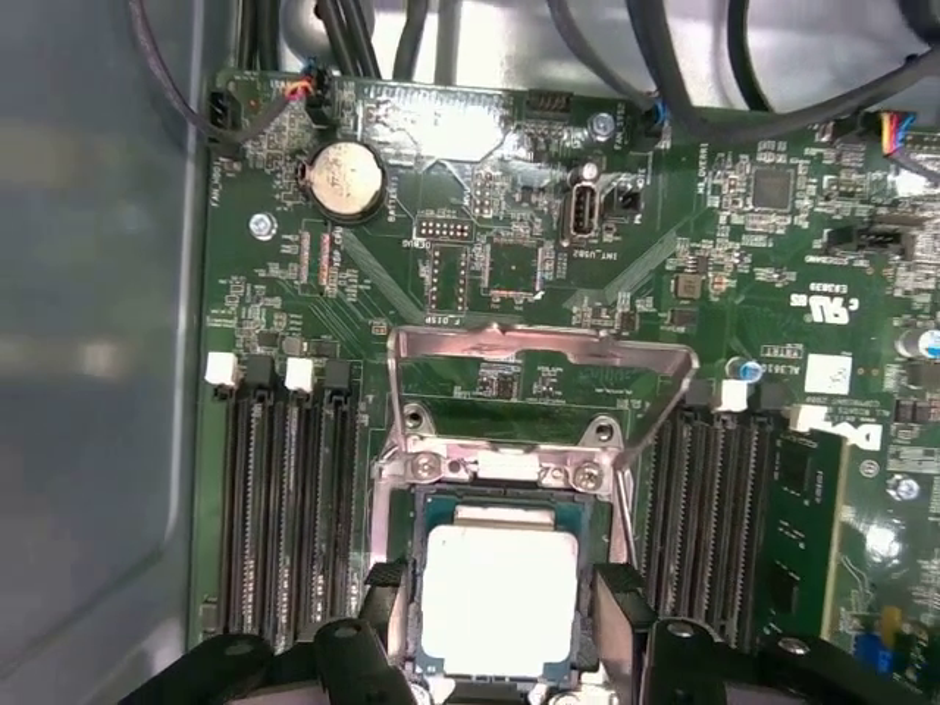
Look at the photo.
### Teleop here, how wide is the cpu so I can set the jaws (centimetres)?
4.4 cm.

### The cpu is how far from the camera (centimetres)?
16.3 cm.

